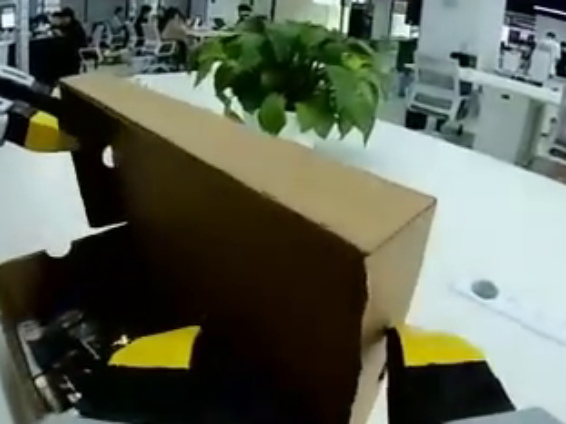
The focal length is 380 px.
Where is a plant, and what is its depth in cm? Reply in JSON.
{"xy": [317, 73], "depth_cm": 64.2}
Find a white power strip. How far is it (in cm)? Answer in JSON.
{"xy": [555, 328], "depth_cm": 35.4}
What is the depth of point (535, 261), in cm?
49.4
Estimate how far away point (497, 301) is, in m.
0.413
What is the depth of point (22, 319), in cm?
27.9
